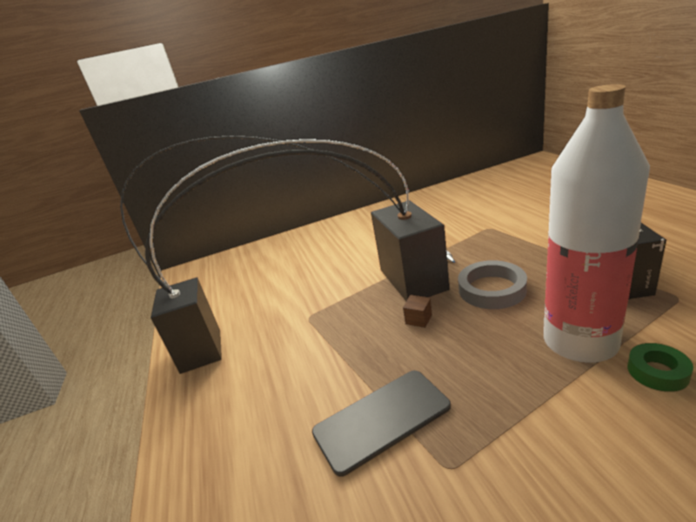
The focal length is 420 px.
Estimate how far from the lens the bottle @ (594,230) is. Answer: Roughly 43.0 cm.
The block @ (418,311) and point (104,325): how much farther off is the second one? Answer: By about 150.7 cm.
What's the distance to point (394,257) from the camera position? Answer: It's roughly 67.3 cm from the lens.
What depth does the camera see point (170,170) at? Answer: Around 89.5 cm.
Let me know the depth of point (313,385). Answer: Depth: 56.9 cm.
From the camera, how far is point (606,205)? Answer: Around 41.4 cm.
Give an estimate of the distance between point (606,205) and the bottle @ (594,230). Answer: I'd say 2.9 cm.
